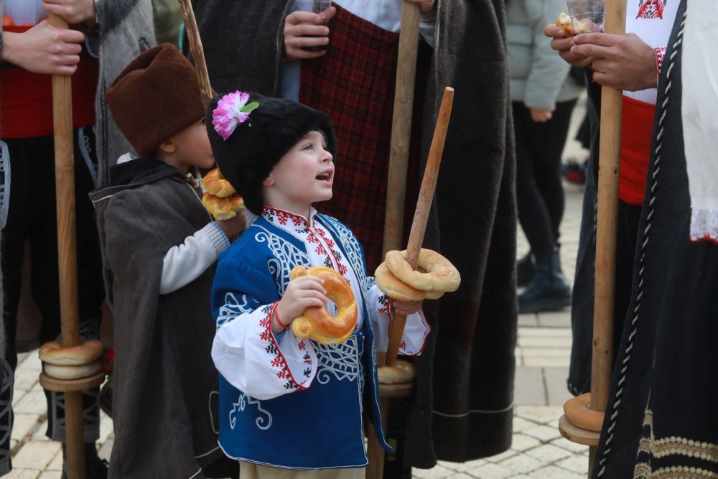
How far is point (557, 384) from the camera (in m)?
4.305
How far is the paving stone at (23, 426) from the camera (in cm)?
387.1
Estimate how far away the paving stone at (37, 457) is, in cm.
361.7
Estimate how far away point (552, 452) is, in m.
3.689
